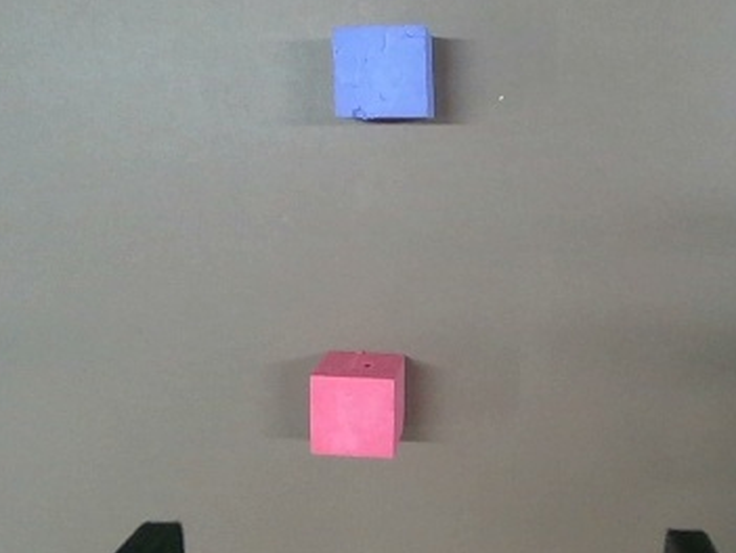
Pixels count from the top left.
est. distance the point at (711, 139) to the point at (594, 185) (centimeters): 9.1
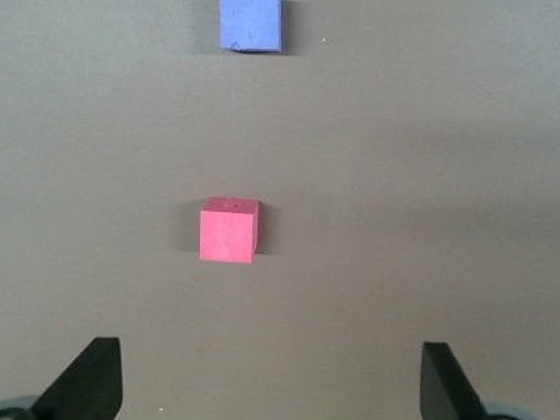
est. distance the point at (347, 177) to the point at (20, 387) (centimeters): 52.5
